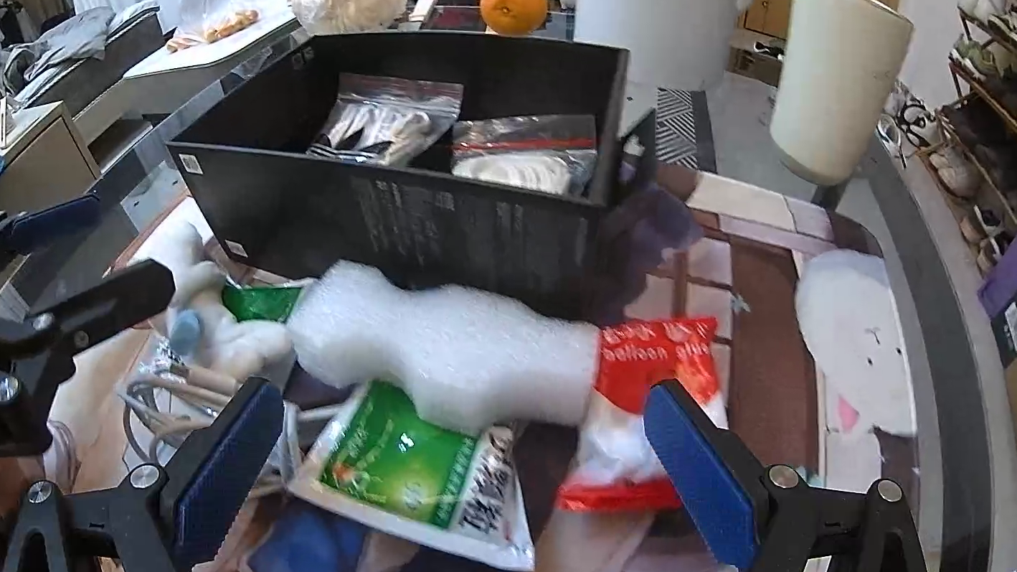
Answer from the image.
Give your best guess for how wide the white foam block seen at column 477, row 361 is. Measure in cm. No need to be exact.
approx. 4 cm
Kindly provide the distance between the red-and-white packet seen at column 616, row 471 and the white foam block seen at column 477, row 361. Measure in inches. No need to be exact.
approx. 2 in
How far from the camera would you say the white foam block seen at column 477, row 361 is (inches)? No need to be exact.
approx. 5 in
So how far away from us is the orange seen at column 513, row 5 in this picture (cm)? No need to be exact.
approx. 35 cm
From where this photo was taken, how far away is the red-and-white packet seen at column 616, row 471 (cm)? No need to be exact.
approx. 11 cm
